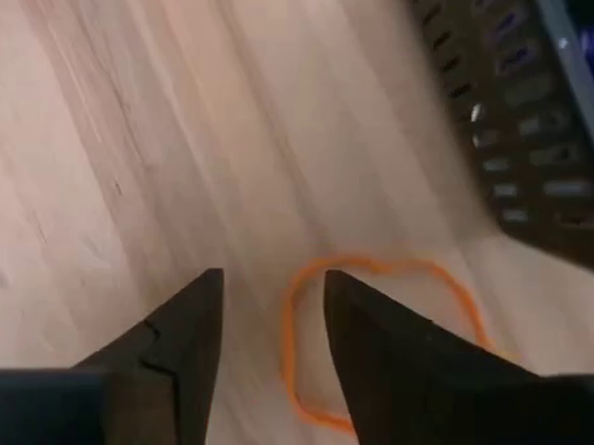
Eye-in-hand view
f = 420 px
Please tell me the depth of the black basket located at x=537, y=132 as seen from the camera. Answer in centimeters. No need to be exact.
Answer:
8 centimetres.
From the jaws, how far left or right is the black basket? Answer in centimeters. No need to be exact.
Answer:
Right 5 centimetres.
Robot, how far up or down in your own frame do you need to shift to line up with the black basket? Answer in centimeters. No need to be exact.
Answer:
Up 4 centimetres.
